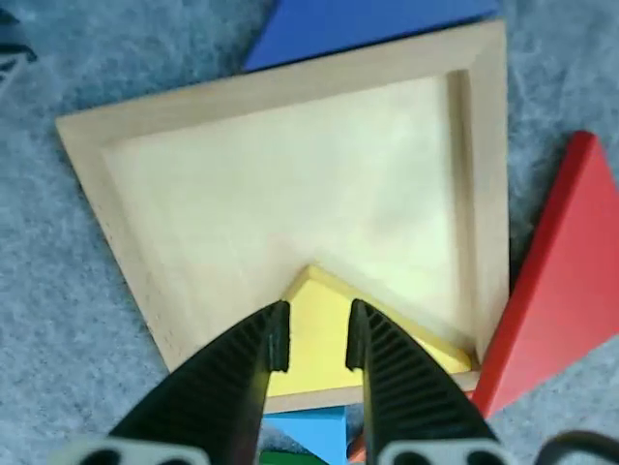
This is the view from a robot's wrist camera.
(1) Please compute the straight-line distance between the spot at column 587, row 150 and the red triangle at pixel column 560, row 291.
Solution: 43 mm
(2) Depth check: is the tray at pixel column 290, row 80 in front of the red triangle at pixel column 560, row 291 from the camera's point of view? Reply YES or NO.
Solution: YES
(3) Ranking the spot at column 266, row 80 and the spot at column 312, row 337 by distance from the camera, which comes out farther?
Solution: the spot at column 312, row 337
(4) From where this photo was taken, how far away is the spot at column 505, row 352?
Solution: 143 mm
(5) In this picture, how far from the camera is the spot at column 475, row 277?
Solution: 141 mm
